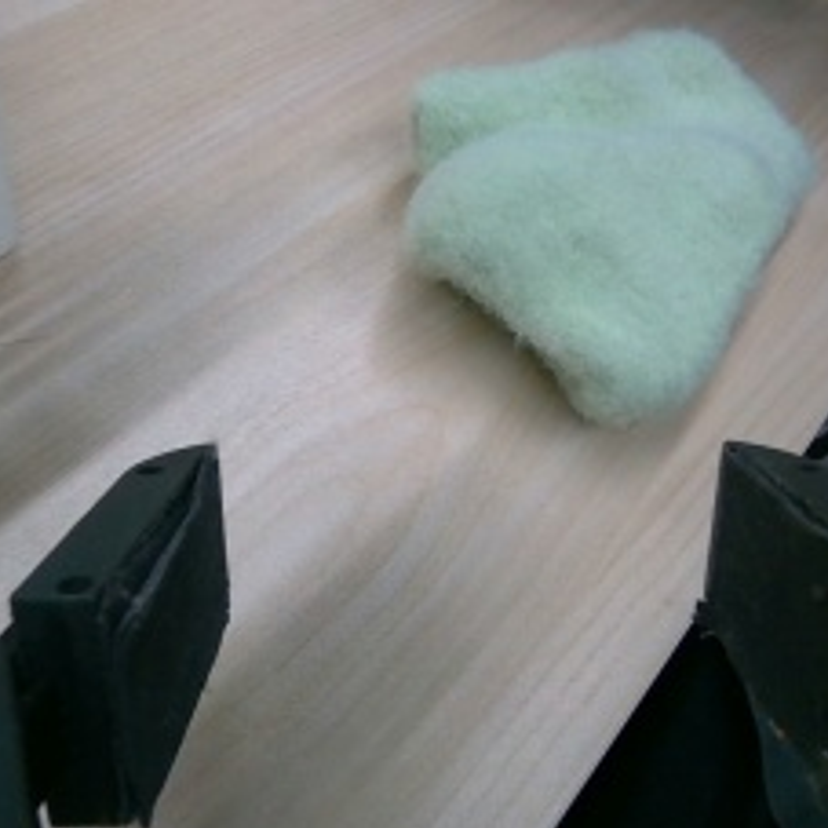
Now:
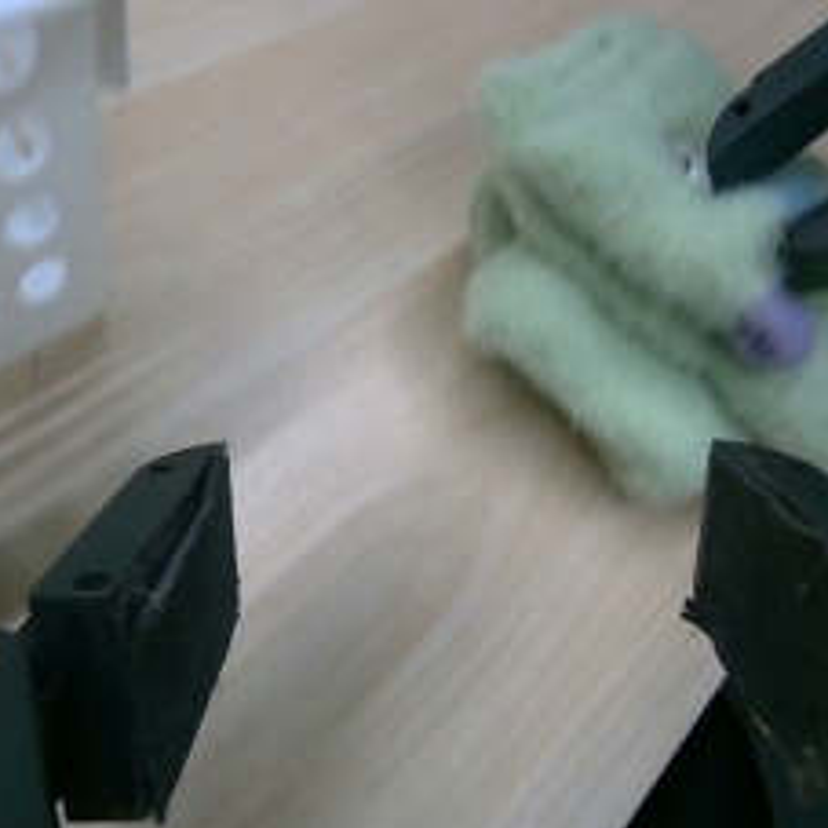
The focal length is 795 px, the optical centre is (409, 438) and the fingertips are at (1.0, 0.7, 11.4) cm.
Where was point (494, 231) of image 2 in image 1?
[437, 144]
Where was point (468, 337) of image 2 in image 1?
[409, 256]
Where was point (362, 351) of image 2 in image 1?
[302, 282]
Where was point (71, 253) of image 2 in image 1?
out of view
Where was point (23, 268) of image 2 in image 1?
out of view
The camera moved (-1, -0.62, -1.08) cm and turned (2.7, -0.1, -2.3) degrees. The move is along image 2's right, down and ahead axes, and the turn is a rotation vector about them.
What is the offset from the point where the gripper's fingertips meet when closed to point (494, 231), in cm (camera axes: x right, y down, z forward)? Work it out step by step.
Match in image 1: (437, 144)
Lens distortion: small
Without the rotation = (437, 144) rotated by (-2.7, 0.1, 2.3) degrees = (449, 187)
Parallax in x = 449 − 494 = -45 px
Pixels from centre = 449 − 409 = 40 px
Depth = (focal length × move right − pixels from centre × move ahead) ÷ parallax = (795 × (-1) − 40 × (-1.08)) ÷ (-45) = (-795 − (-43.2)) ÷ (-45) = -751.8 ÷ (-45) = 16.7 cm
Right of the camera = (x − centre x) × depth ÷ focal length = (494 − 409) × 16.7 ÷ 795 = 1.8 cm
Down from the camera = (y − centre y) × depth ÷ focal length = (231 − 438) × 16.7 ÷ 795 = -4.3 cm
Offset = (right, down, depth) − fingertips = (1.8, -4.3, 16.7) − (1.0, 0.7, 11.4) = (0.8, -5.0, 5.3) cm
Would the fingertips close on that exact spot? no
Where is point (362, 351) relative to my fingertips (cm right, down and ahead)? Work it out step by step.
Match in image 1: (302, 282)
Lens distortion: small
Without the rotation = (302, 282) rotated by (-2.7, 0.1, 2.3) degrees = (310, 317)
Parallax in x = 310 − 362 = -52 px
Pixels from centre = 310 − 409 = -99 px
Depth = (focal length × move right − pixels from centre × move ahead) ÷ parallax = (795 × (-1) − (-99) × (-1.08)) ÷ (-52) = (-795 − 106.92) ÷ (-52) = -901.92 ÷ (-52) = 17.3 cm
Right of the camera = (x − centre x) × depth ÷ focal length = (362 − 409) × 17.3 ÷ 795 = -1.0 cm
Down from the camera = (y − centre y) × depth ÷ focal length = (351 − 438) × 17.3 ÷ 795 = -1.9 cm
Offset = (right, down, depth) − fingertips = (-1.0, -1.9, 17.3) − (1.0, 0.7, 11.4) = (-2.0, -2.6, 5.9) cm
Would the fingertips close on that exact spot? no
